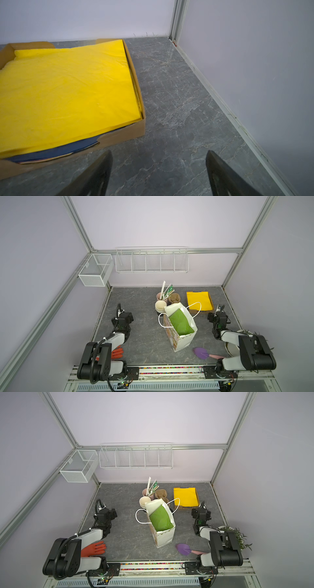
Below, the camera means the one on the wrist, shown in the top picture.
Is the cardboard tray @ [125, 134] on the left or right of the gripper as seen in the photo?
left

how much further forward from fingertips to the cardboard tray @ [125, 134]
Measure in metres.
0.05

